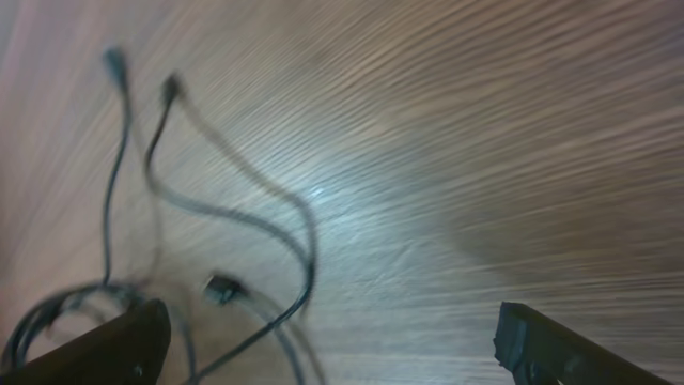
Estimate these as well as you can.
Let me check the distance from pixel [470, 144] to pixel [522, 95]. Measure in centimetres.
It comes to 2.3 cm.
Find which of pixel [189, 139] and pixel [436, 276] lies farther from the camera.
Looks like pixel [189, 139].
How long would a straight line from pixel [436, 276] to pixel [189, 139] be in centimetres?
Best guess: 18.2 cm.
